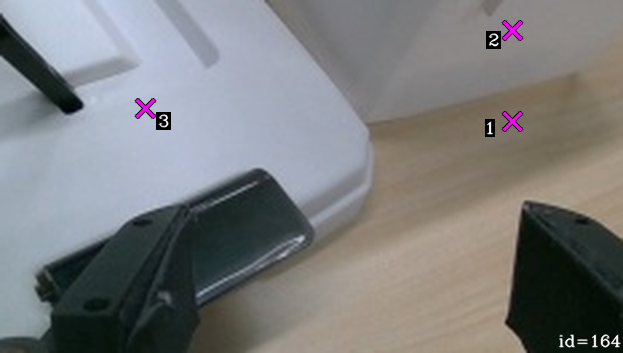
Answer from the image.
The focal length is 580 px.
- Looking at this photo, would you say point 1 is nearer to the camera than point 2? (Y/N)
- N
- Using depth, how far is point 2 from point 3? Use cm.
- 13.7 centimetres
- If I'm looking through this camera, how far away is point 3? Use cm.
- 18.5 centimetres
